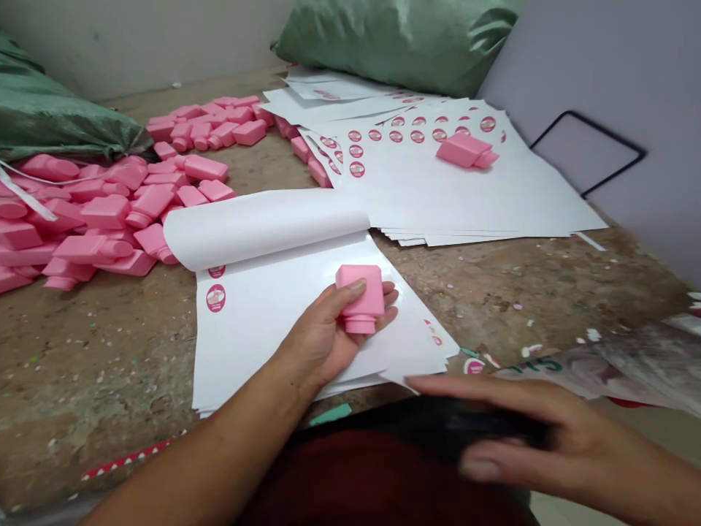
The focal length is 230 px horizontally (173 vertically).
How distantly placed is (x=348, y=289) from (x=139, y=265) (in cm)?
30.2

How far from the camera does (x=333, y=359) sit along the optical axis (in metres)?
0.198

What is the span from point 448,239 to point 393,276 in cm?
10.7

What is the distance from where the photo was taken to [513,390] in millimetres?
156

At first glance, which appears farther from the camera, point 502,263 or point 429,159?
point 429,159

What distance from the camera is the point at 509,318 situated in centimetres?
28.6

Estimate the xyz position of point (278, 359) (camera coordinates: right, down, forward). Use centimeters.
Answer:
(-5.9, 10.5, 18.0)

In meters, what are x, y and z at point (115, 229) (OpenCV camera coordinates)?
(-0.337, -0.064, 0.277)

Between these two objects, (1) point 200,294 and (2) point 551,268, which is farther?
(2) point 551,268

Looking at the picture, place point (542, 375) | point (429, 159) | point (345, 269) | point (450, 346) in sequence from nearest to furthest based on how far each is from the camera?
point (345, 269) < point (450, 346) < point (429, 159) < point (542, 375)

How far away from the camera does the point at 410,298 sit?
28.8 cm

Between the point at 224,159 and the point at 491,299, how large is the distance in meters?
0.573

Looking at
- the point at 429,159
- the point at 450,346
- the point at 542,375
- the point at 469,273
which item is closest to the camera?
the point at 450,346

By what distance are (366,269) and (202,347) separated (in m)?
0.218

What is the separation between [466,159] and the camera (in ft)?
1.307

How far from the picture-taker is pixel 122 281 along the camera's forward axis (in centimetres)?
28.5

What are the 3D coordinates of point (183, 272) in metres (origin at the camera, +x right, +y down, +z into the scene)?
(-0.242, 0.019, 0.297)

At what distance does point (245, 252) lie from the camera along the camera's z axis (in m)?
0.281

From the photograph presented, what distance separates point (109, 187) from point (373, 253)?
42.6 centimetres

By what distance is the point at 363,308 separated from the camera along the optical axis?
21.9 centimetres

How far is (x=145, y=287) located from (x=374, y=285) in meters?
0.319

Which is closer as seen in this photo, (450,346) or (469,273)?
(450,346)

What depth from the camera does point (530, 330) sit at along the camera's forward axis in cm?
28.1
